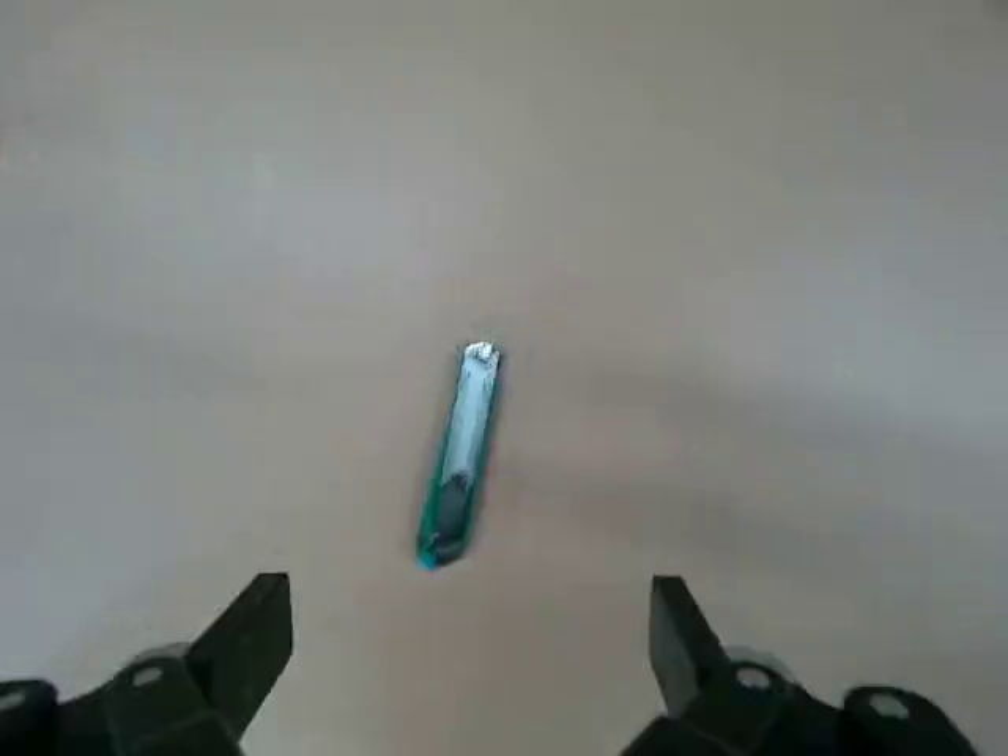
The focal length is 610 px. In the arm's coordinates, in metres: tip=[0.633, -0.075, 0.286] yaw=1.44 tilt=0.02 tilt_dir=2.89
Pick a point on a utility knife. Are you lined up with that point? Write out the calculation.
Utility knife: at (457, 457)
Spot straight below the gripper: (501, 414)
Gap right in the image ≈ -0.031 m
Gap up in the image ≈ -0.030 m
Image right, in the arm's axes = (cos(yaw), sin(yaw)) = (cos(1.44), sin(1.44)) = (0.130, 0.991)
Image up, in the arm's axes = (-sin(yaw), cos(yaw)) = (-0.991, 0.130)
Move = gap right * image right + gap up * image up = -0.031 * (0.130, 0.991) + (-0.030) * (-0.991, 0.130) = (0.026, -0.035) m
New position = tip + move = (0.633, -0.075) + (0.026, -0.035) = (0.659, -0.110) m
Length of the move = sqrt(0.026^2 + (-0.035)^2) = 0.044 m
Lined up (within 0.02 m)? 0.044 >= 0.02, so no
